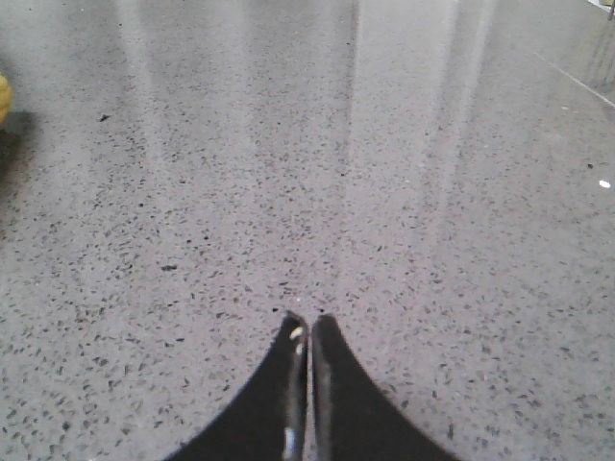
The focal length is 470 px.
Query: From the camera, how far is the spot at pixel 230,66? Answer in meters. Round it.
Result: About 0.39 meters from the camera.
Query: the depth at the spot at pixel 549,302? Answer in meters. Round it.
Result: Roughly 0.19 meters.
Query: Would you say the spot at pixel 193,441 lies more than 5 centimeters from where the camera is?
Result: Yep.
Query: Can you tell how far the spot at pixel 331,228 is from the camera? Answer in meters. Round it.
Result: The spot at pixel 331,228 sits about 0.22 meters away.
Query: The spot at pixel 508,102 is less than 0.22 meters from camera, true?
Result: Nope.
